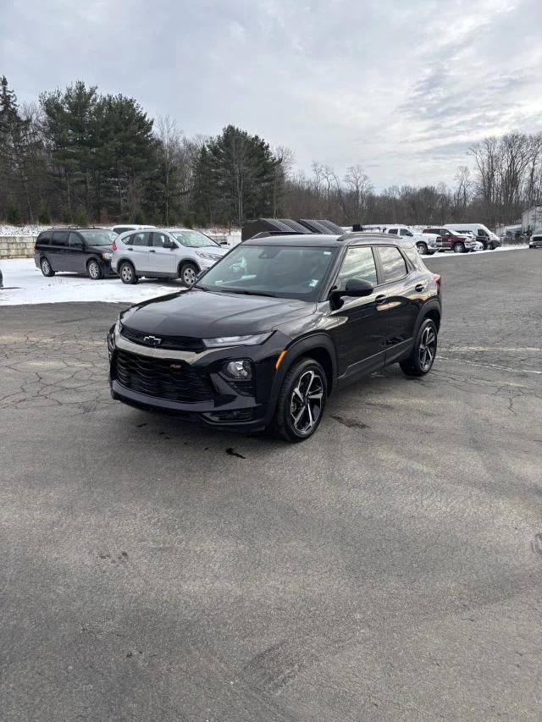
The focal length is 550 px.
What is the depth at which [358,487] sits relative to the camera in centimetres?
385

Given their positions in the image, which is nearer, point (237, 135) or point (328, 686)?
point (328, 686)

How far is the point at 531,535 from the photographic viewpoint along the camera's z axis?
3266 mm

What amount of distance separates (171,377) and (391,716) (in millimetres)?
2701

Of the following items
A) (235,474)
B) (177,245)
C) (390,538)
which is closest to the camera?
(390,538)

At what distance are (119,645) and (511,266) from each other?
2727cm

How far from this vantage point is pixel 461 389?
627 cm

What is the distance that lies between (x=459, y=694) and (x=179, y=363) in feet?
8.91

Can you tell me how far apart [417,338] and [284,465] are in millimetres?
3024

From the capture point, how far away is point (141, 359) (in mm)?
4246

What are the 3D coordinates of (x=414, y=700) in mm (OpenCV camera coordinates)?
(553, 1308, 2107)

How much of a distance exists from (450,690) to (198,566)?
4.44 feet

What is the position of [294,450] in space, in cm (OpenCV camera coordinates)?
(19, 73, 443)

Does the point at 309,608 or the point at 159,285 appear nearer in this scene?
the point at 309,608

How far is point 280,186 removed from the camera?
65125 mm

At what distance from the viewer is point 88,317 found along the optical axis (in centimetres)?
1083

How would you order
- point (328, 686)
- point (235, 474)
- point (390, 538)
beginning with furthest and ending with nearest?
point (235, 474) > point (390, 538) > point (328, 686)

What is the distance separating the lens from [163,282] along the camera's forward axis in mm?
16672

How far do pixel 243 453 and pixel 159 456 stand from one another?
0.66m

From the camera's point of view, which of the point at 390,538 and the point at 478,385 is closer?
the point at 390,538

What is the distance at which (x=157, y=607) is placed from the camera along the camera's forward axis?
261 centimetres

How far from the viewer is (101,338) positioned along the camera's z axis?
8.77 metres

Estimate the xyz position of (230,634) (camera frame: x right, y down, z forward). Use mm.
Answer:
(-180, 1223, 2445)
